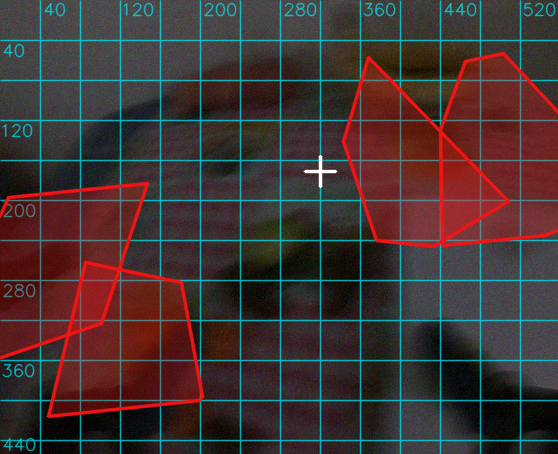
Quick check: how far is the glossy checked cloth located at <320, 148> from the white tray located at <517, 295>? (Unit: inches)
Somewhere around 10.0 in.

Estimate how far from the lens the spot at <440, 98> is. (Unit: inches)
Depth: 10.0 in.

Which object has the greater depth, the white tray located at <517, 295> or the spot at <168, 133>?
The spot at <168, 133>, it's more distant.

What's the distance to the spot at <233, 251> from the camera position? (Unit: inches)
It's about 10.4 in away.

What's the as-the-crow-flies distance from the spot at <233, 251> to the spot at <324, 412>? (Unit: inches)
Somewhere around 6.4 in.

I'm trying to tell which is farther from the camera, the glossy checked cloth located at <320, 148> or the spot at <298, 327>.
I think the glossy checked cloth located at <320, 148>.

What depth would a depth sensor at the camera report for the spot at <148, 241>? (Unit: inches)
11.9 in.

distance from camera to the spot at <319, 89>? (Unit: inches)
I'd say 16.2 in.

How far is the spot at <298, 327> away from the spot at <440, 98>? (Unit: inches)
The distance is about 11.1 in.

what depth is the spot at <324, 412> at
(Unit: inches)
About 6.5 in from the camera.

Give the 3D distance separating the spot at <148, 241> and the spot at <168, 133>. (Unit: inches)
Somewhere around 8.6 in.

